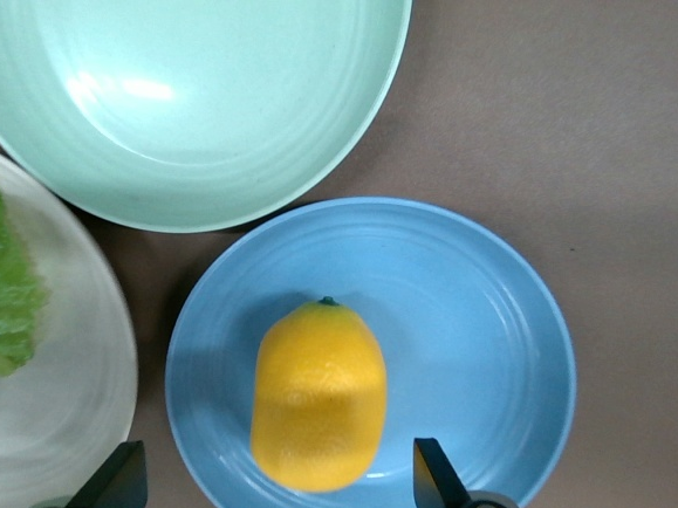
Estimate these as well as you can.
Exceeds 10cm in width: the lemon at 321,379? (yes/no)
no
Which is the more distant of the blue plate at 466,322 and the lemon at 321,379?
the blue plate
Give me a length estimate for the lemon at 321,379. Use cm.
about 8.3cm
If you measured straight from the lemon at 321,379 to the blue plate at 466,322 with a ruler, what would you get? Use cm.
about 8.7cm
